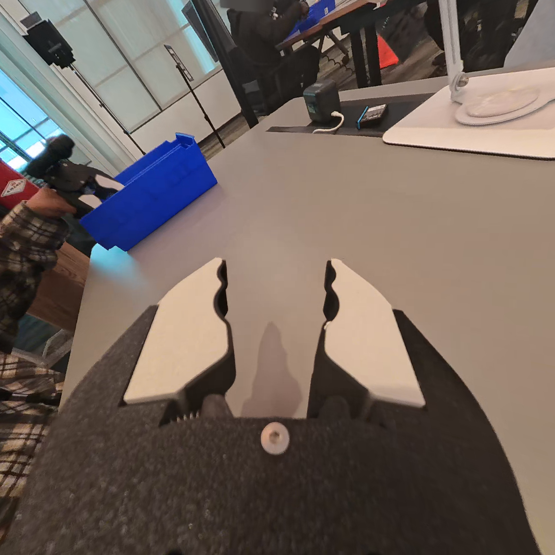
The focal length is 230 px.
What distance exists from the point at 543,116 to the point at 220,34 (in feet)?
6.73

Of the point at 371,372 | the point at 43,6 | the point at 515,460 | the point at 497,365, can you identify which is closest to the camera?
the point at 371,372

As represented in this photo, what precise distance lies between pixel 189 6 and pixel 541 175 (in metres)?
2.18

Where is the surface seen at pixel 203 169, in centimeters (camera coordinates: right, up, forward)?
(-16.3, 23.7, 51.2)

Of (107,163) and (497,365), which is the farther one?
(107,163)

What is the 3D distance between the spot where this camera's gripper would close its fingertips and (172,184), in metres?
0.46

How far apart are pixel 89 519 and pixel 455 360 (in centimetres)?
18.3

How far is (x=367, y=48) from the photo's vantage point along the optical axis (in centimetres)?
189.4

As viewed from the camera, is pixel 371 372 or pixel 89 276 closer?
pixel 371 372

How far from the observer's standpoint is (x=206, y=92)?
426.6 centimetres

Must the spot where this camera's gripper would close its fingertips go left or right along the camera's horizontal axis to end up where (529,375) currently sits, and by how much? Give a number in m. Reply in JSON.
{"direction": "right", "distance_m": 0.142}

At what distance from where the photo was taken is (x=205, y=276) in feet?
0.35

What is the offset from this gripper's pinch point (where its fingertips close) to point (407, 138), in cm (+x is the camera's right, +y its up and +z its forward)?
(18.0, 18.3, 17.8)

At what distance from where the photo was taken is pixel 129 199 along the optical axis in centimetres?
46.8

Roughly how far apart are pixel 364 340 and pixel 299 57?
2.80 metres

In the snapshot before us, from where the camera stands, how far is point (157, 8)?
3.56 metres

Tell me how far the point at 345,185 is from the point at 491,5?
7.606ft

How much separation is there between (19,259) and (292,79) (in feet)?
8.30

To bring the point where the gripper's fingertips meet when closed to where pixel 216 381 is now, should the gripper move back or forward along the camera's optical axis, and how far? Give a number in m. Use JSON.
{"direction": "back", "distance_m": 0.074}

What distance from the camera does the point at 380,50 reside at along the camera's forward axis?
2.84 m

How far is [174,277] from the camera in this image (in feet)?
1.19

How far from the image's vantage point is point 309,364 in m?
0.19

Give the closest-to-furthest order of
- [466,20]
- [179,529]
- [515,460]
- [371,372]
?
1. [179,529]
2. [371,372]
3. [515,460]
4. [466,20]

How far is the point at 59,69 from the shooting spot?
3216mm

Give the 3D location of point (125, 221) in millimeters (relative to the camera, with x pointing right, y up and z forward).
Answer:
(-316, 116, 486)

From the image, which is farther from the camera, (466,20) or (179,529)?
(466,20)

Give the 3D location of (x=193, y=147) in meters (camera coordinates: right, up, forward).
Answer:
(-0.172, 0.266, 0.478)
